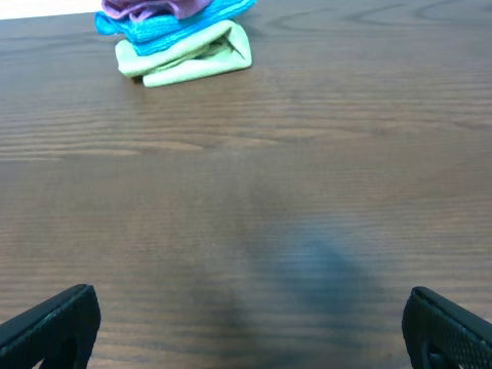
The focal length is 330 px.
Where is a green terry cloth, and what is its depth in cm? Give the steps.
Position in the image: (211, 52)
Endpoints: (119, 67), (248, 42)
Span in pixels = √((248 − 119)² + (67 − 42)²) = 131 px
True span ≈ 14.9 cm
Depth = focal length × true span ÷ span in pixels = 330 × 14.9 ÷ 131 = 37.5 cm
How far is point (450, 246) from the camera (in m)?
0.234
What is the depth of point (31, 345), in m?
0.068
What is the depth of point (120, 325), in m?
0.214
